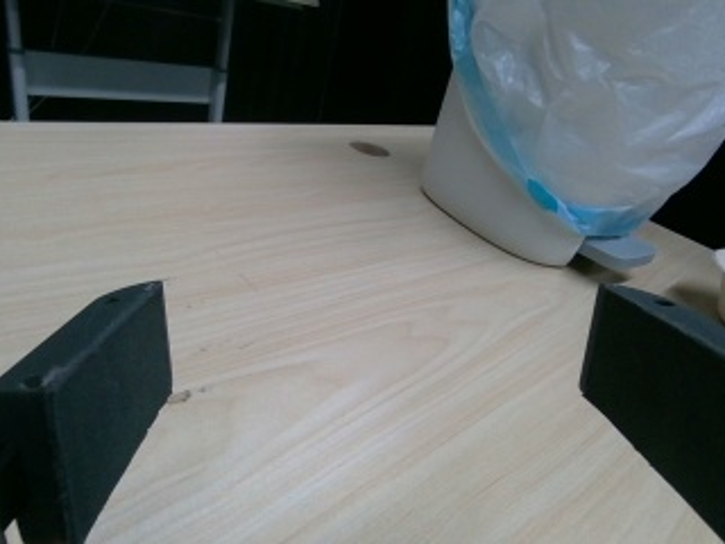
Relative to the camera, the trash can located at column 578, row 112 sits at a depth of 34.3cm.
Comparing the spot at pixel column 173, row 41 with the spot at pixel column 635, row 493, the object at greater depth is the spot at pixel column 173, row 41.
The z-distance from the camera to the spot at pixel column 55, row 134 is 39.0cm.
